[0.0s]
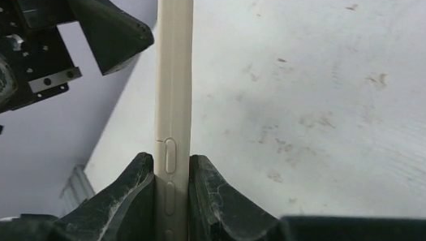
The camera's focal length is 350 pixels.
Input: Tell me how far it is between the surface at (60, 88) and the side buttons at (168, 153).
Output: Estimated: 7.5 inches.
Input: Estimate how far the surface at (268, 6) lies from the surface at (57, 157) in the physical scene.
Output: Approximately 22.0 inches.
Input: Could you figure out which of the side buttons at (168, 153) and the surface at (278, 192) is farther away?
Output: Looks like the surface at (278, 192).
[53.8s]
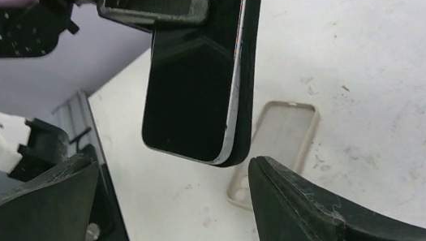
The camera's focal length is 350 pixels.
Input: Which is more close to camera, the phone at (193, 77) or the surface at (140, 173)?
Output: The phone at (193, 77), by the look of it.
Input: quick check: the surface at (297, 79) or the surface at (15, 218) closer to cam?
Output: Looks like the surface at (15, 218).
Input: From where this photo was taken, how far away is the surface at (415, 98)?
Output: Looks like 16.0 inches.
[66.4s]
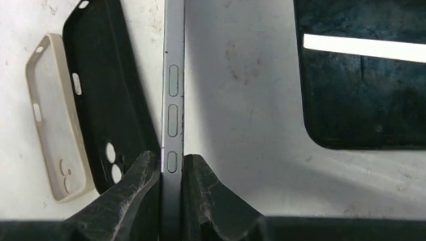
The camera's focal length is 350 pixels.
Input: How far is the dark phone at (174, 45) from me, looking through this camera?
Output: It's roughly 4.9 inches from the lens.
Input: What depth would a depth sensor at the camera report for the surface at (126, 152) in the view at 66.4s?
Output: Looks like 9.8 inches.
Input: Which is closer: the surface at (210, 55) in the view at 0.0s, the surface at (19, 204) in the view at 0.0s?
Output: The surface at (210, 55) in the view at 0.0s is nearer the lens.
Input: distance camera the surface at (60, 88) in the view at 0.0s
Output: About 10.5 inches.
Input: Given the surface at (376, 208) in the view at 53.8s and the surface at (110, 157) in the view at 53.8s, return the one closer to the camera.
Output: Going with the surface at (376, 208) in the view at 53.8s.
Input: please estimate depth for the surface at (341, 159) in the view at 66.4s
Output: Close to 5.9 inches.
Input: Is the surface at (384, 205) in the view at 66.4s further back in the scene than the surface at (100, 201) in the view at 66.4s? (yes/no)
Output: Yes
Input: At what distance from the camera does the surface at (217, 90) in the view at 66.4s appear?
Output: Its depth is about 7.5 inches.
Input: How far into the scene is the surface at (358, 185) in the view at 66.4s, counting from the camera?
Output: 5.8 inches from the camera.
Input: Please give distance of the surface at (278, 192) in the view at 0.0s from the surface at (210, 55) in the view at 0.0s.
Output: The distance is about 10.2 inches.
